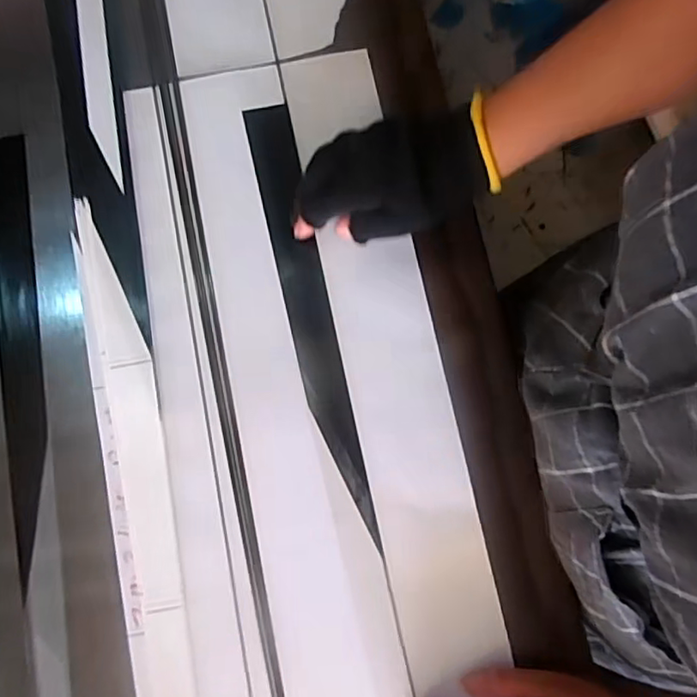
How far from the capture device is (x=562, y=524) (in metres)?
0.39

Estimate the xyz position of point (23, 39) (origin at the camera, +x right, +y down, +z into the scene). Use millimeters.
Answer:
(-288, -272, 514)

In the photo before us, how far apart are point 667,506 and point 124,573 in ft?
1.20

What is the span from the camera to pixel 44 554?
0.42 meters

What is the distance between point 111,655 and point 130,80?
47.3 cm

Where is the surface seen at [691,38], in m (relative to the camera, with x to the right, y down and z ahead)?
(0.180, -0.162, 0.316)

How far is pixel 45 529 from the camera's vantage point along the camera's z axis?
429 millimetres

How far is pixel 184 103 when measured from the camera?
0.52 metres

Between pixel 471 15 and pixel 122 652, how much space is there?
152.8cm

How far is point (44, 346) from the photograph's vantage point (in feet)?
1.52

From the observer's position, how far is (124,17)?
534mm

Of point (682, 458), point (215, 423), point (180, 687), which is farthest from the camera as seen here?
point (215, 423)

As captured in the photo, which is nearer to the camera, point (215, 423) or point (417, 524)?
point (417, 524)

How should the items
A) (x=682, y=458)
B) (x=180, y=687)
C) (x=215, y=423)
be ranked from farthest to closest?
(x=215, y=423) → (x=180, y=687) → (x=682, y=458)

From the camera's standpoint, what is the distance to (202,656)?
41.1 cm

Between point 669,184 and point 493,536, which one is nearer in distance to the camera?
point 669,184

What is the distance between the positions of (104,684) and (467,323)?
0.39 meters

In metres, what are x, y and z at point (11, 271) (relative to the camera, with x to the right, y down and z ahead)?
(-0.276, -0.062, 0.468)

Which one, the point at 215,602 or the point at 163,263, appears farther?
the point at 163,263

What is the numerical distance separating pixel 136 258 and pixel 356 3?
310 mm

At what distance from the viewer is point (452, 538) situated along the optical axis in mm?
424

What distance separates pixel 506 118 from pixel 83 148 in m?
0.35

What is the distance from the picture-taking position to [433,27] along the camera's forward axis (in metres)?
1.44
